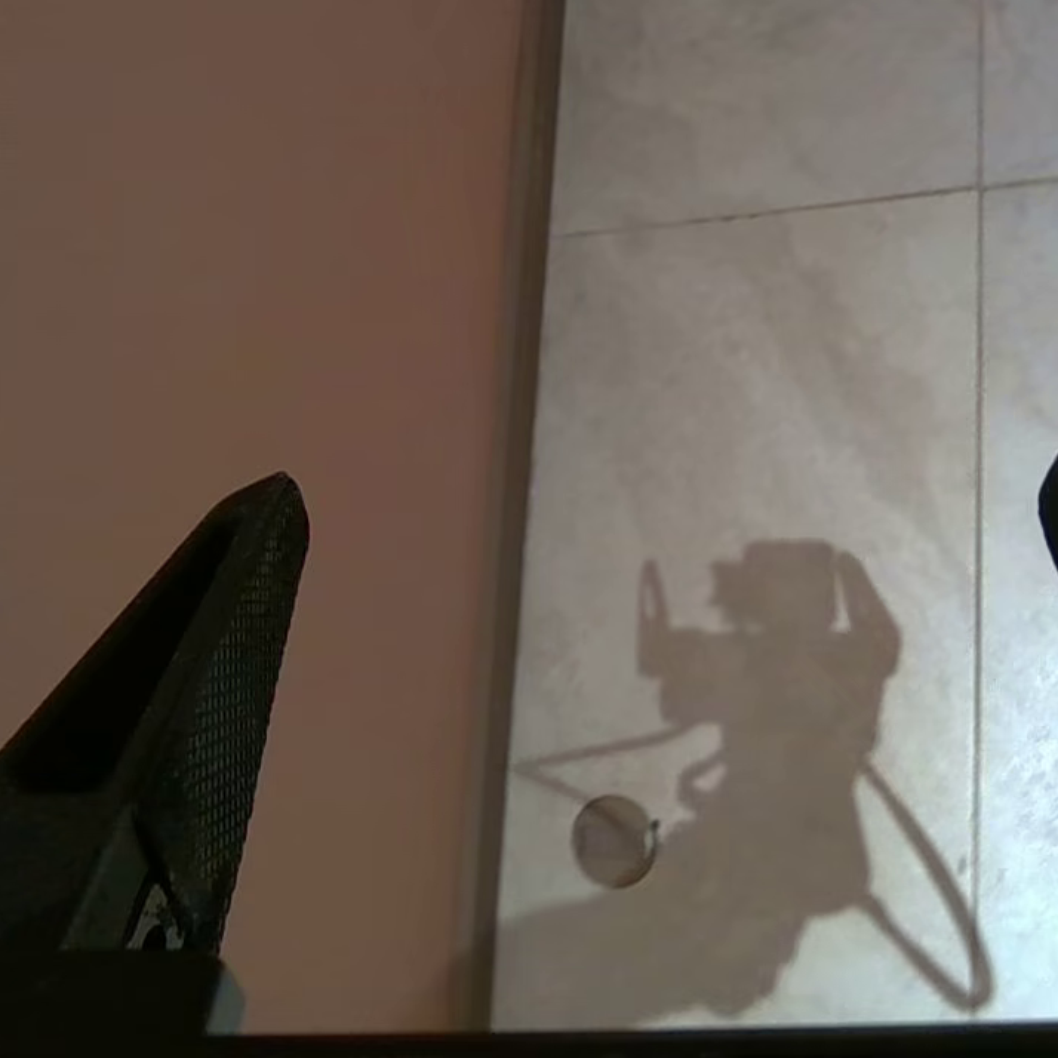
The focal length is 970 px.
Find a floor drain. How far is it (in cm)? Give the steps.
Location: (617, 833)
Edges: (614, 796), (614, 886)
Apparent size = 886 - 796 = 90 px
Real size: about 6.1 cm
Depth = focal length * real size / apparent size = 970 * 6.1 / 90 = 65.7 cm
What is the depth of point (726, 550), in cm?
65.4
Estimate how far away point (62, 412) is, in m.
0.376
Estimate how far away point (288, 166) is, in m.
0.498
